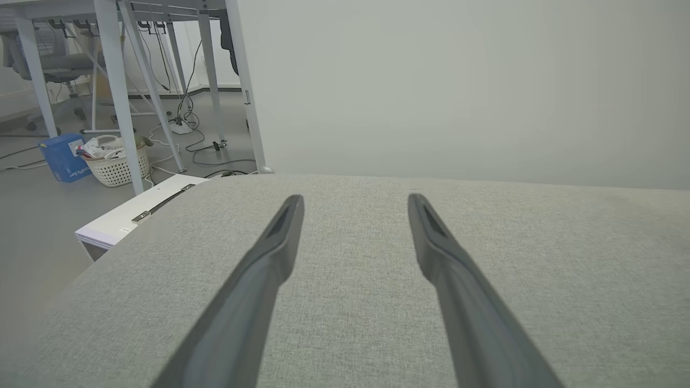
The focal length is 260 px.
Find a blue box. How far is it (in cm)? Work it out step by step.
Position in the image: (68, 166)
Edges: (58, 135), (74, 180)
Apparent size = √((74 − 58)² + (180 − 135)²) = 48 px
Physical size ≈ 23.2 cm
Depth = focal length × physical size ÷ apparent size = 260 × 23.2 ÷ 48 = 125.7 cm
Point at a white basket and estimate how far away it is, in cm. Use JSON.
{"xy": [109, 168], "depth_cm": 117.5}
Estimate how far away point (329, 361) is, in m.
0.198
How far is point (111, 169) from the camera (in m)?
1.177
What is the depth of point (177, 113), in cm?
214.4
